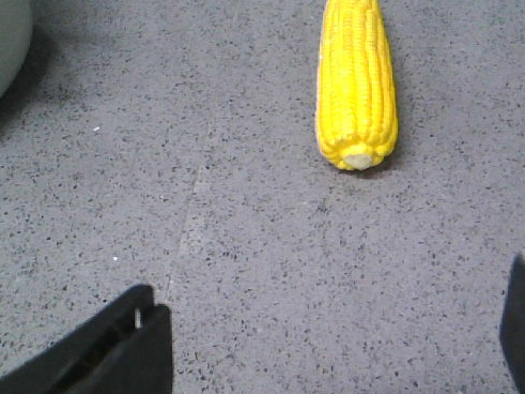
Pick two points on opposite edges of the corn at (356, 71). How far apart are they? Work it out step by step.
Physical size ~ 4.8 cm
Endpoints: (318, 71), (391, 71)
Apparent size = 391 - 318 = 73 px
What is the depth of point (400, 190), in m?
0.33
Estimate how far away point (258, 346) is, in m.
0.28
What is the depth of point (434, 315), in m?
0.28
